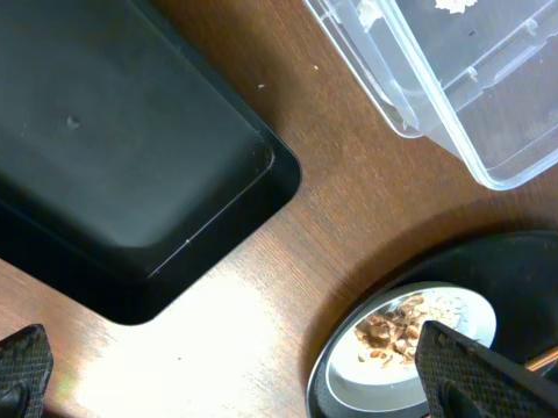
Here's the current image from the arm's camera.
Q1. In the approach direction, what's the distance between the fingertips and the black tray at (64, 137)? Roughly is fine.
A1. About 18 centimeters.

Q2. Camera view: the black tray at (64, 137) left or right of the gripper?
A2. Left.

